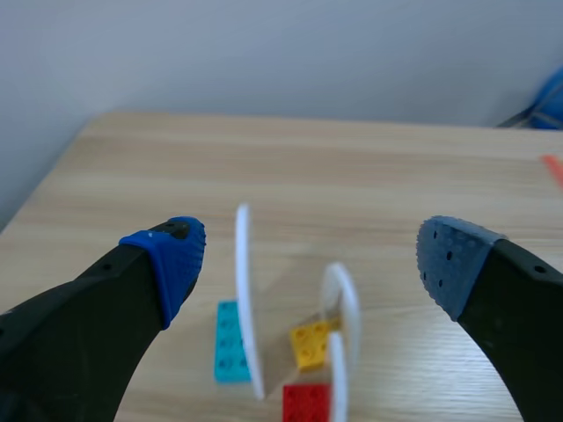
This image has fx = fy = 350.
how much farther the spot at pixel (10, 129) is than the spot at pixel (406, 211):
7 cm
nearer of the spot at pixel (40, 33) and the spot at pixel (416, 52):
the spot at pixel (40, 33)
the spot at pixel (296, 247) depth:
35 cm
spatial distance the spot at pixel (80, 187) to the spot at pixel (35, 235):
7 cm
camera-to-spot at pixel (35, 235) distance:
36 cm
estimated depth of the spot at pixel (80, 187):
41 cm
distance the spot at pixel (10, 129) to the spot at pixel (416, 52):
89 cm
